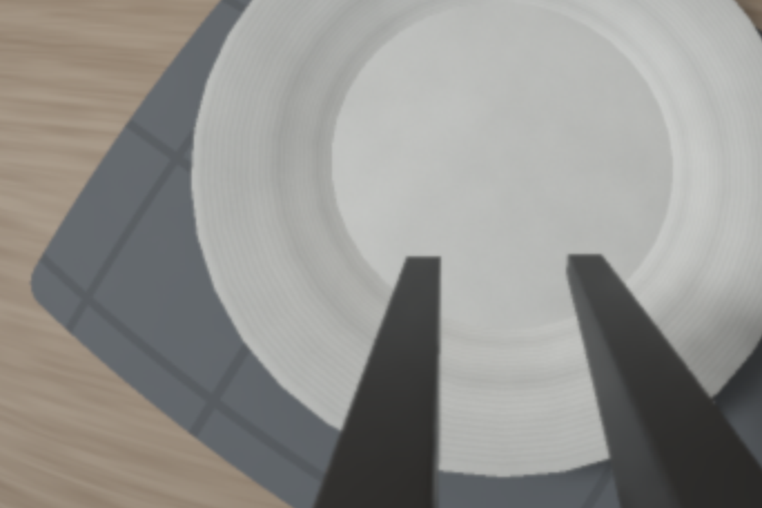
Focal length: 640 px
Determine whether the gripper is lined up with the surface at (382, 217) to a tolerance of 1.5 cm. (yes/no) No.
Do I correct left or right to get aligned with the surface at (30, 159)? Left.
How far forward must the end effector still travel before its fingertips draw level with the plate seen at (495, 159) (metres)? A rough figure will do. About 0.08 m.
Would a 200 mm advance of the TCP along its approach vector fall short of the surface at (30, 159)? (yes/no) No.
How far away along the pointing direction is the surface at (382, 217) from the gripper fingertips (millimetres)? About 66 mm.
